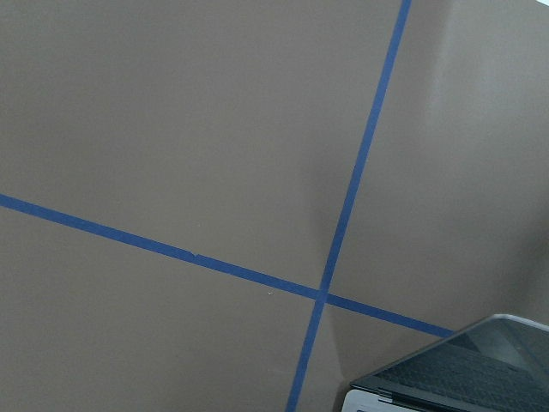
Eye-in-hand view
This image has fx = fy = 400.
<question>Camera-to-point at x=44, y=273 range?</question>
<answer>36.2 cm</answer>
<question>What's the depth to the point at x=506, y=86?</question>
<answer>43.3 cm</answer>
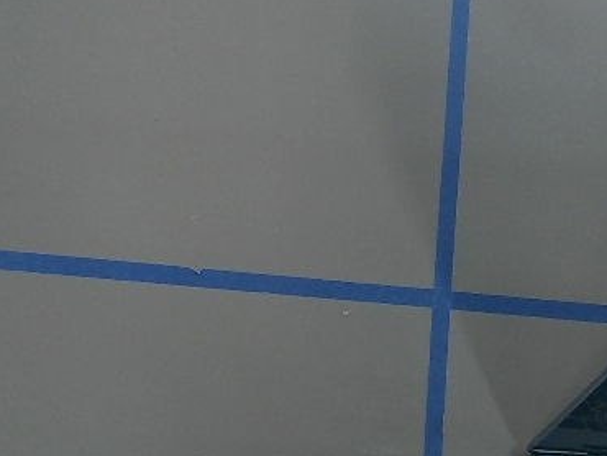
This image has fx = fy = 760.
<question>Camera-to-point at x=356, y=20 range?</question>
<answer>41.0 cm</answer>
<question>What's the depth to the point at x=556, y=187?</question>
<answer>41.6 cm</answer>
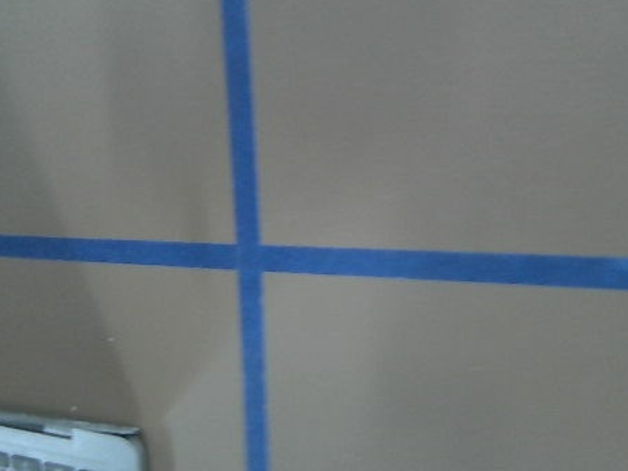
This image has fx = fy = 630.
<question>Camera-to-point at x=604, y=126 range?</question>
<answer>18.4 cm</answer>
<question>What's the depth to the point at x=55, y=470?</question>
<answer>27.7 cm</answer>
